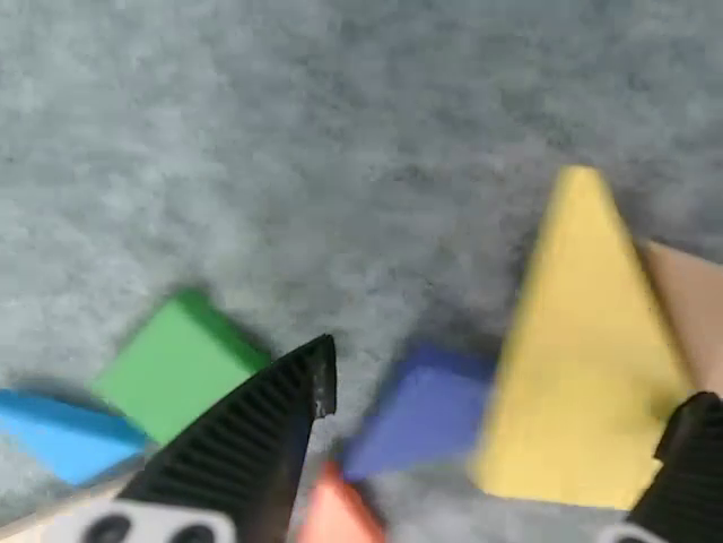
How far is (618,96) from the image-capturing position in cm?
10.2

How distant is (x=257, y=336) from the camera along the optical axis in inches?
5.15

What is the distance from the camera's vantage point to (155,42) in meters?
0.112

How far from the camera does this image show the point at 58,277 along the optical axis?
13.5 centimetres

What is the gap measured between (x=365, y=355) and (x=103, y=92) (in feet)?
0.286

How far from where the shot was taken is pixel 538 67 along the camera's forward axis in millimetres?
102

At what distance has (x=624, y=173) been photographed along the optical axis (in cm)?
10.6

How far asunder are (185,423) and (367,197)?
7.5 centimetres

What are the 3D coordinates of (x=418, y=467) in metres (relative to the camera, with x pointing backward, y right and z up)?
(-0.138, 0.012, -0.053)

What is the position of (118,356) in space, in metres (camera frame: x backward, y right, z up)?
(-0.131, -0.065, -0.022)

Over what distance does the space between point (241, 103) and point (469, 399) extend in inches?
3.41

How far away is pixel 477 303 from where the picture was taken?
12.0cm

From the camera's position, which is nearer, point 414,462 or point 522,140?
point 522,140

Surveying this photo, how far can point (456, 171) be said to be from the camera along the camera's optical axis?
0.363 ft

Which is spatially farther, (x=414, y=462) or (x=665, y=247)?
(x=414, y=462)

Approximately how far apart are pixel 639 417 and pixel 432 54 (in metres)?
0.091

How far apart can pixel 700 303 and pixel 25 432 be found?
171 mm

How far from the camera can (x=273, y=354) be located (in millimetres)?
132

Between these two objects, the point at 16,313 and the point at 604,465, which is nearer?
the point at 604,465

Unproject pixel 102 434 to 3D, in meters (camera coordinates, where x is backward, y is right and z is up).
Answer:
(-0.139, -0.073, -0.044)

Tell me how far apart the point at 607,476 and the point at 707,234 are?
60 millimetres
